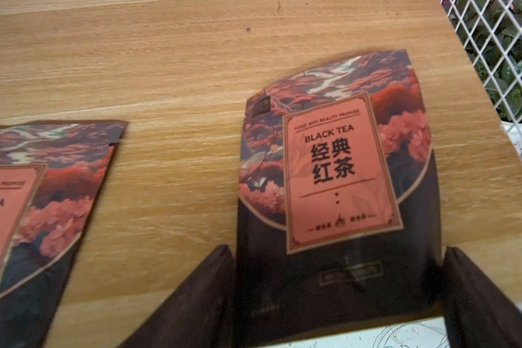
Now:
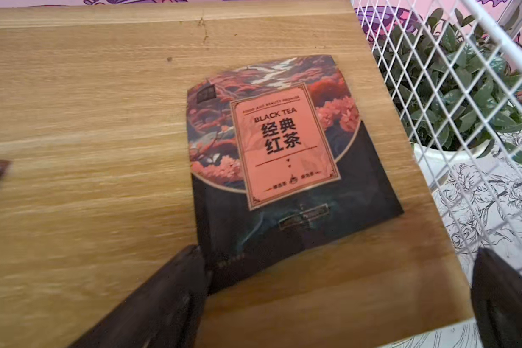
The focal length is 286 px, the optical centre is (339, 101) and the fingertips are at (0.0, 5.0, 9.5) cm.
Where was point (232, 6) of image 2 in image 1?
out of view
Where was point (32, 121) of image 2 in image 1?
[141, 87]
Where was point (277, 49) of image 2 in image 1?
[348, 17]
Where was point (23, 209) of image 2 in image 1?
[145, 163]
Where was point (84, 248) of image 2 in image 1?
[196, 199]
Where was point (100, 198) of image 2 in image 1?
[204, 156]
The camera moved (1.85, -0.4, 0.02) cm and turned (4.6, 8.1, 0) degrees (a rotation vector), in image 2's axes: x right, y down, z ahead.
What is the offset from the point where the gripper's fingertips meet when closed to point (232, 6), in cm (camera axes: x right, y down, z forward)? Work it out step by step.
In image 1: out of view, so can't triangulate
Depth ~ 19.3 cm
Right of the camera ~ -7.2 cm
Down from the camera ~ -6.0 cm
Offset = (right, down, depth) - fingertips = (-7.2, -6.0, 19.3) - (0.0, 5.0, 9.5) = (-7.2, -11.0, 9.8) cm
Between the fingers? no
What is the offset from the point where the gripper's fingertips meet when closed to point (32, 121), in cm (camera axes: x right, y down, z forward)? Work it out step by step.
In image 1: (141, 87)
Lens distortion: small
Corrected for the turn = (141, 87) rotated by (-4.6, -8.1, 0) degrees = (74, 110)
Shift in x = 74 - 32 = 42 px
Pixels from centre = 74 - 339 = -265 px
Depth = (focal length * move right - pixels from centre * move ahead) / shift = (286 * 1.85 - (-265) * 0.02) / 42 = (529.1 - (-5.3)) / 42 = 534.4 / 42 = 12.7 cm
Right of the camera = (x - centre x) * depth / focal length = (32 - 339) * 12.7 / 286 = -13.6 cm
Down from the camera = (y - centre y) * depth / focal length = (121 - 101) * 12.7 / 286 = 0.9 cm
Offset = (right, down, depth) - fingertips = (-13.6, 0.9, 12.7) - (0.0, 5.0, 9.5) = (-13.6, -4.1, 3.2) cm
Between the fingers? no
